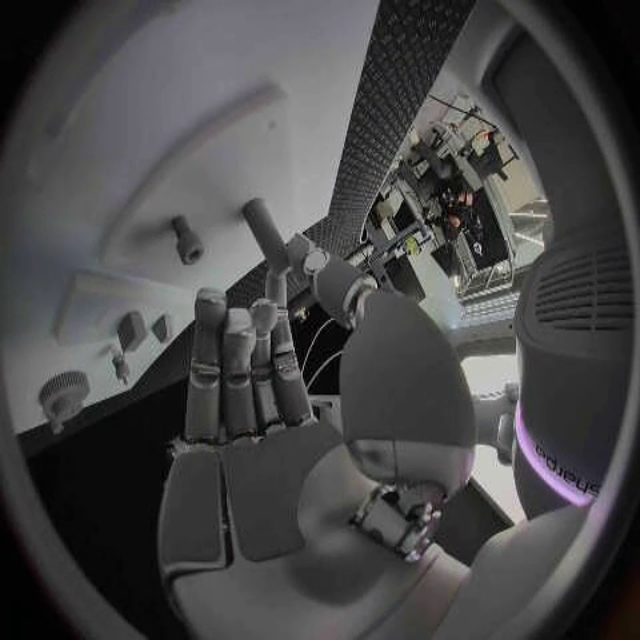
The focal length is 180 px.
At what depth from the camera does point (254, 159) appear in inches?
3.01

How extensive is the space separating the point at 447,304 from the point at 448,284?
299 mm

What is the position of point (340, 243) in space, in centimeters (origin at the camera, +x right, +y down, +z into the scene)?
(5.7, -13.4, 37.9)

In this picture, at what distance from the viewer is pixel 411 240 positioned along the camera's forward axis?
111.6 cm

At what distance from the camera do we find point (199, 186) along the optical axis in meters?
0.066

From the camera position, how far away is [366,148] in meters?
0.132

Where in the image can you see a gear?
(63, 392)

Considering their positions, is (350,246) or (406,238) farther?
(406,238)

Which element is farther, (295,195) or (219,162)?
(295,195)

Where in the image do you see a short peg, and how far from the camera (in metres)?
(186,239), 0.071 metres

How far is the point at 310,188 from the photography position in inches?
5.42

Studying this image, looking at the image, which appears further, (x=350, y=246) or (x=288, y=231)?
(x=350, y=246)

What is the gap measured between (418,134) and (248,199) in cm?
222.0

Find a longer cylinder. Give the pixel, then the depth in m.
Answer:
(263, 231), 0.100 m

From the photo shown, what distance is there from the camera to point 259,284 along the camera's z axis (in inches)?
10.58

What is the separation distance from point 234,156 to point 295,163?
0.046 m

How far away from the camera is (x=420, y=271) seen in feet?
8.671

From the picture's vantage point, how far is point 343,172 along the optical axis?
150 mm

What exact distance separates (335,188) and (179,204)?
150mm

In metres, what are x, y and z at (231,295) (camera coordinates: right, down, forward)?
(-0.113, -0.026, 0.226)
